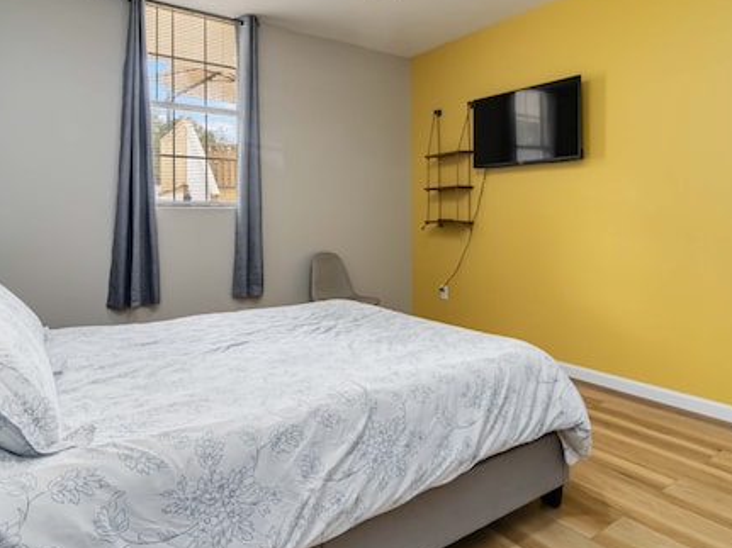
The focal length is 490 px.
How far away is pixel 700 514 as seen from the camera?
2037 millimetres

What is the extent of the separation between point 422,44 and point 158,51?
7.65 feet

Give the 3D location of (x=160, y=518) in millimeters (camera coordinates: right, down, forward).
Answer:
(-459, 542, 1135)

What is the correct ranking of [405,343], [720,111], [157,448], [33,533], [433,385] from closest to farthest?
[33,533] → [157,448] → [433,385] → [405,343] → [720,111]

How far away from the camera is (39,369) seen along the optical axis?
1278 millimetres

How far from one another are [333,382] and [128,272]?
253 centimetres

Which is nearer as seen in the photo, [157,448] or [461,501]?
[157,448]

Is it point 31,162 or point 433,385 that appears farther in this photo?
point 31,162

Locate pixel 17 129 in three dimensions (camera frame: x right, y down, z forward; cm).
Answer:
(-226, -94, 313)

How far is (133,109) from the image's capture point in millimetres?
3391

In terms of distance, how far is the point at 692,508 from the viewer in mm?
2086

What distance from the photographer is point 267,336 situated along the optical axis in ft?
7.49

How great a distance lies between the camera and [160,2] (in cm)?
356

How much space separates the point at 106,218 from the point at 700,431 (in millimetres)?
3962

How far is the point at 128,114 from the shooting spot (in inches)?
133

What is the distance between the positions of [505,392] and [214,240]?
2.81m

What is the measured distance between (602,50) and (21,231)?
13.5 feet

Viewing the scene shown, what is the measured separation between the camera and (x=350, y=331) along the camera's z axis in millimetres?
2369

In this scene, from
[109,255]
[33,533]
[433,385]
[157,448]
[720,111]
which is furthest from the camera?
[109,255]

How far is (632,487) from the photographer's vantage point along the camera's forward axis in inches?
88.3

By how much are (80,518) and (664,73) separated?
3.67m

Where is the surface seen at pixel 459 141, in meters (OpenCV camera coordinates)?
(0.86, -1.23, 4.47)
